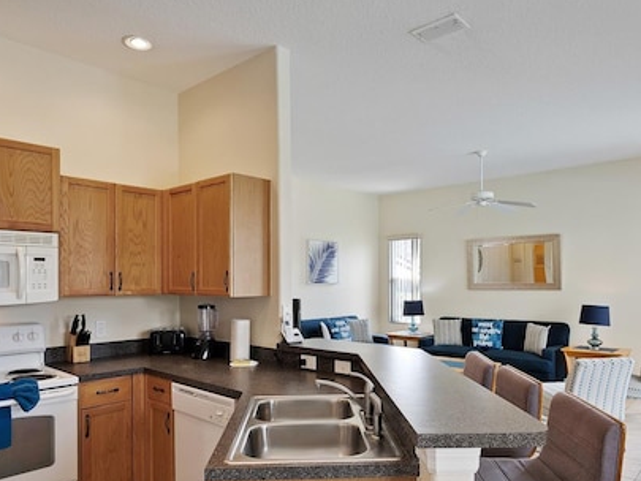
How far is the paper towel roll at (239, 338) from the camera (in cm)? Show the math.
Opposite edges: (241, 318), (239, 361)
Real span: about 27.2 cm
Apparent span = sqrt((241 - 239)^2 + (361 - 318)^2) = 43 px
Focal length: about 510 px
Distance = focal length * real span / apparent span = 510 * 27.2 / 43 = 322.6 cm
